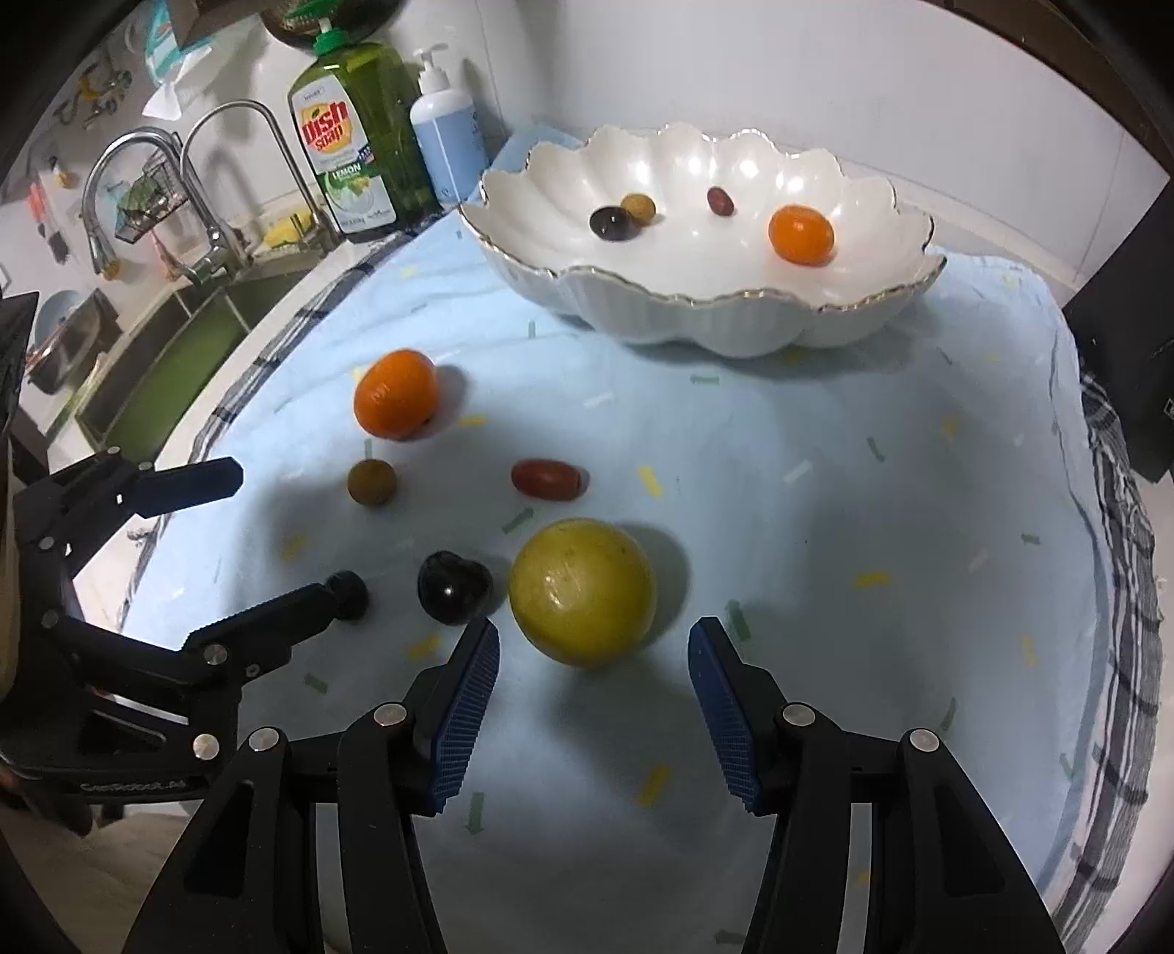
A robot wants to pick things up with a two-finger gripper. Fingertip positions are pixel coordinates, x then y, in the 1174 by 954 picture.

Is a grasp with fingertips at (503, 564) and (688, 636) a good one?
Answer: Yes

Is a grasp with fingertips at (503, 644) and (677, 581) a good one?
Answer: Yes

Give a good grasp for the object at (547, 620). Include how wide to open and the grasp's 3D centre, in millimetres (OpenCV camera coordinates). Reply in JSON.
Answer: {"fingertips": [[495, 643], [677, 567]], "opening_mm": 67, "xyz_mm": [-2, 34, 148]}

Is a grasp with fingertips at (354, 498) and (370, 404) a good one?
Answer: No

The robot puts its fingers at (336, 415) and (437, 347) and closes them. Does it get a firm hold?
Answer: No

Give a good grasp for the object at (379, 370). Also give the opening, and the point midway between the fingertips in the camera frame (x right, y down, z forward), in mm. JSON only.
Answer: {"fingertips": [[349, 445], [459, 370]], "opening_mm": 68, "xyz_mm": [-95, -49, 209]}

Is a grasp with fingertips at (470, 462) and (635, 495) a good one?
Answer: Yes

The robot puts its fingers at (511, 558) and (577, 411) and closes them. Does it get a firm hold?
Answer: No

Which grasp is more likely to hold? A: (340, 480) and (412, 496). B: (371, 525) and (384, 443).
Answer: A

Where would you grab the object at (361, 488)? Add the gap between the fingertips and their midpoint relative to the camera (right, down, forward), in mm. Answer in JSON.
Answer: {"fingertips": [[334, 489], [423, 482]], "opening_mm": 51, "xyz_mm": [-100, -9, 192]}

